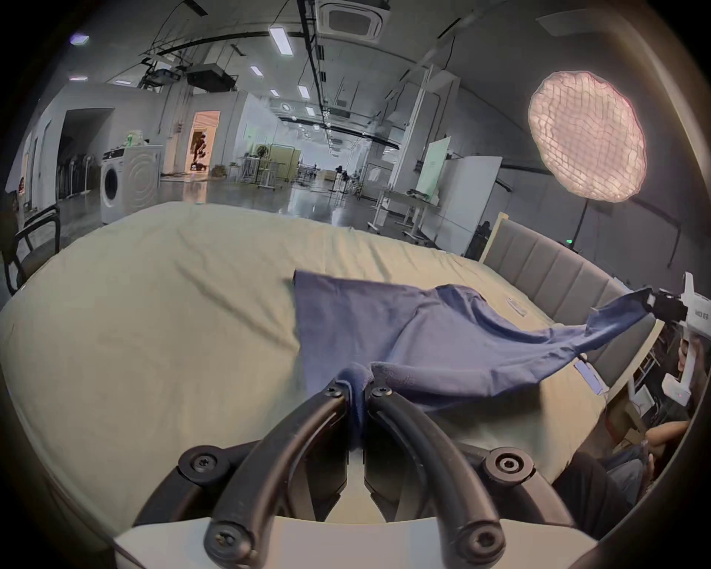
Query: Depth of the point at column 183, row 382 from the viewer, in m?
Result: The depth is 0.177 m.
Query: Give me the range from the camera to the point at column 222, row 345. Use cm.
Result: 24.7 cm from the camera.
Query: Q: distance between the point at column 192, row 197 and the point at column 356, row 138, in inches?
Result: About 219.0 in, straight-line.
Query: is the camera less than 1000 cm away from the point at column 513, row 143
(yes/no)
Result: Yes.
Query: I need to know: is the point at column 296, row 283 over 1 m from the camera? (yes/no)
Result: No.
